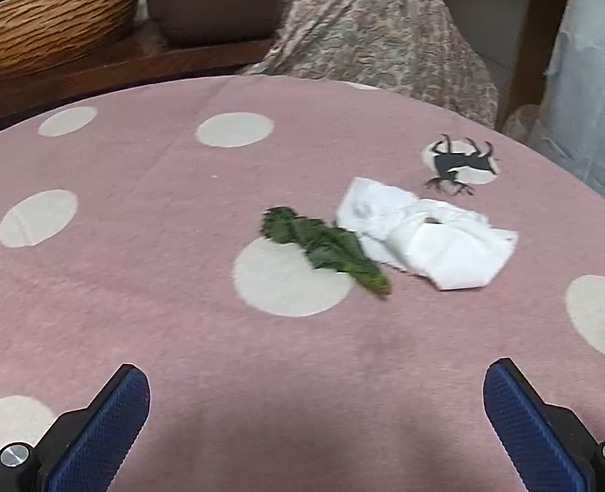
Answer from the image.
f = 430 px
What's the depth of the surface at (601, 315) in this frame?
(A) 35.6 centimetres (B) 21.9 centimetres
B
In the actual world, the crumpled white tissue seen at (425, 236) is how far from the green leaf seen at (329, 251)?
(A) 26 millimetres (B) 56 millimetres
B
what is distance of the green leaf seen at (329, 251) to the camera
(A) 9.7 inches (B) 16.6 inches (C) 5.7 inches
A
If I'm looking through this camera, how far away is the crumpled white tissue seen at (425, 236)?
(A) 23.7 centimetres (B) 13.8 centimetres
A
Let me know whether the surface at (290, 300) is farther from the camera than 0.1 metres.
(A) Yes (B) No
A
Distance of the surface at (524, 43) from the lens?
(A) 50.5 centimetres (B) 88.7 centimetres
B
